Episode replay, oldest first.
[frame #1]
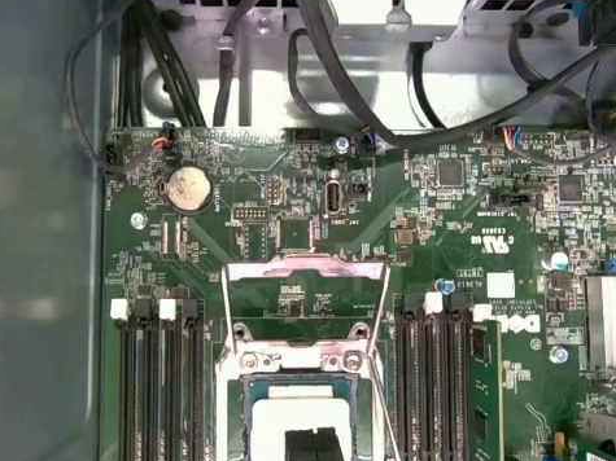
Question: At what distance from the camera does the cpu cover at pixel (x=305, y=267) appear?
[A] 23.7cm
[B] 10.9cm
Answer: A

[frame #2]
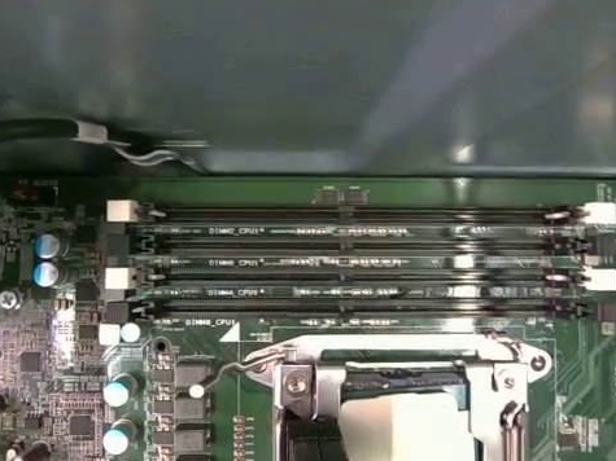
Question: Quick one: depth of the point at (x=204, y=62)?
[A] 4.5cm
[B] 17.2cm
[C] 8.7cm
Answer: C

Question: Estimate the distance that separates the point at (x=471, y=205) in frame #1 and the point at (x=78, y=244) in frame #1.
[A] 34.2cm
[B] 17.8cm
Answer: B

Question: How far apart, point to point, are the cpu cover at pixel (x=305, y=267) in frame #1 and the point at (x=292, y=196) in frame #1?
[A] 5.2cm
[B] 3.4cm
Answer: B

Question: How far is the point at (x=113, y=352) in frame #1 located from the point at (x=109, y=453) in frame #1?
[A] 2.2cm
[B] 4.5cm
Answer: B

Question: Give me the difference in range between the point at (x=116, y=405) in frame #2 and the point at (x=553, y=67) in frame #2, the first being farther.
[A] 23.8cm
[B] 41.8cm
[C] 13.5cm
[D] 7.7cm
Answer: D

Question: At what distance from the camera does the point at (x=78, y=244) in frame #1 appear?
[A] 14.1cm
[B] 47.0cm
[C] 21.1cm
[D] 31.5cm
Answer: C

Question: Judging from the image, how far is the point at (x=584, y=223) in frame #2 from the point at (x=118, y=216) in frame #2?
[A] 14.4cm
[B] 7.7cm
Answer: A

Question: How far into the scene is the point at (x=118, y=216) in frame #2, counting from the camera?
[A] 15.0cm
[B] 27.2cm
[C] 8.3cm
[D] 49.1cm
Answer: A

